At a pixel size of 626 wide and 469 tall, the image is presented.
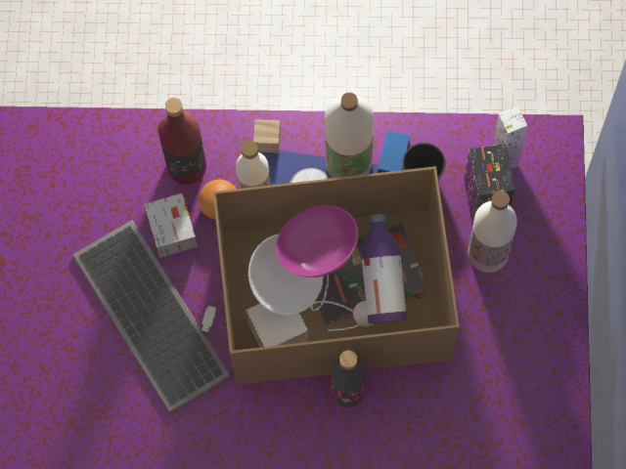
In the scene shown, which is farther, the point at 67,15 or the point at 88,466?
the point at 67,15

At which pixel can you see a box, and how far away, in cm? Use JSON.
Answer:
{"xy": [511, 134], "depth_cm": 344.6}

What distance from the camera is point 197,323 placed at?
3532 mm

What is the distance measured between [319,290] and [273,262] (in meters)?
0.098

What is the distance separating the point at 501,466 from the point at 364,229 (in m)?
0.516

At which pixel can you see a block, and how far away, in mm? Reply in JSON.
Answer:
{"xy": [393, 151], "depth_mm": 3625}

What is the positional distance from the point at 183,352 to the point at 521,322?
62.9 cm

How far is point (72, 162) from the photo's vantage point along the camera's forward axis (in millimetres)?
3653

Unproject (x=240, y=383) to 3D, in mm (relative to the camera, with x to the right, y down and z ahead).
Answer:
(-134, 274, 3501)

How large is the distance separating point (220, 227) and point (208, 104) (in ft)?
3.244

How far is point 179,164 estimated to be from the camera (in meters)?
3.535

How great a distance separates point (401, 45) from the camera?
4461 millimetres

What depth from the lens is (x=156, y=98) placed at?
4.427 metres

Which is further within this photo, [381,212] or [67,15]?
[67,15]

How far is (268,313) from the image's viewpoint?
11.301ft

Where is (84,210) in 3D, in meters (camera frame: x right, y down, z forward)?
(-0.433, -0.045, 3.621)

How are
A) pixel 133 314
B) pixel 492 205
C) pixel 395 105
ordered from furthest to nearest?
pixel 395 105, pixel 133 314, pixel 492 205

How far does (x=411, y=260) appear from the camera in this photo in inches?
140.19

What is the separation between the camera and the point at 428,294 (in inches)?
139.93
